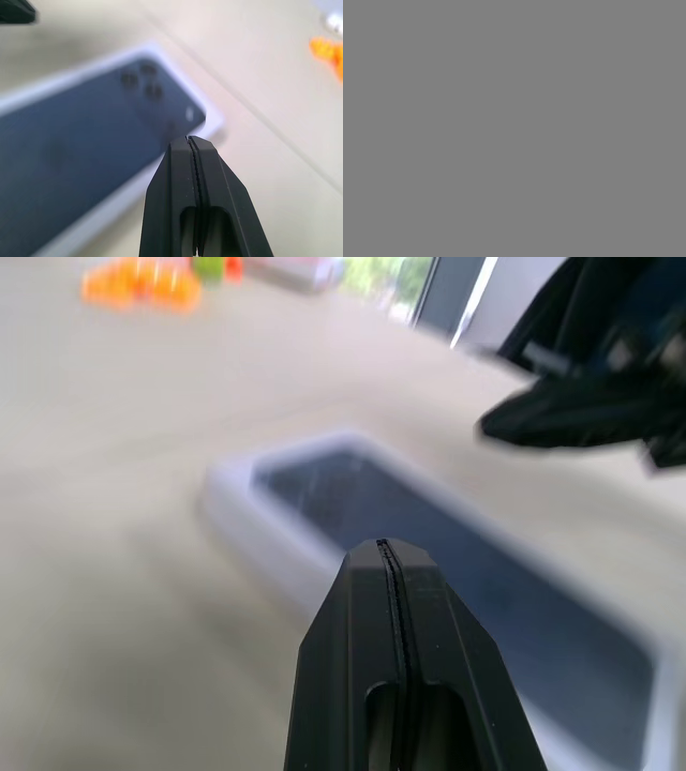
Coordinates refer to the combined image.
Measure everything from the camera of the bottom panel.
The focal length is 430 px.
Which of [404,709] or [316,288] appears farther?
[316,288]

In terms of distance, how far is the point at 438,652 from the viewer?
61 millimetres

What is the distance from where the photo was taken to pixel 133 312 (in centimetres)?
35.8

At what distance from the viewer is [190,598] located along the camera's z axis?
0.158 m

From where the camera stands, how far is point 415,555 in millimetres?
81

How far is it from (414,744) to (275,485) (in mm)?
133

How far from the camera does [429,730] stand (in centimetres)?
6.0

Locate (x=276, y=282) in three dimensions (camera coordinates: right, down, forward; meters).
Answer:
(-0.090, -0.318, 0.565)

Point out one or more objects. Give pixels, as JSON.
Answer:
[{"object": "lid", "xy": [320, 487]}]

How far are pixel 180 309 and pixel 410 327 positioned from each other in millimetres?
336

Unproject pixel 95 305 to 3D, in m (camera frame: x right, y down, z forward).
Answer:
(-0.207, -0.178, 0.349)

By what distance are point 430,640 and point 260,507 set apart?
115 millimetres

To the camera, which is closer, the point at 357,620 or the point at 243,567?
the point at 357,620

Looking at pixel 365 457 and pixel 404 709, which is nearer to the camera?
pixel 404 709

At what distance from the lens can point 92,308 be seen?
344mm

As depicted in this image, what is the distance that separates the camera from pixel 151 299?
0.389 meters

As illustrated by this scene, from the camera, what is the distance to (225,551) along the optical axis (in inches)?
6.88

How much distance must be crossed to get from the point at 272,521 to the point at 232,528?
2.3cm
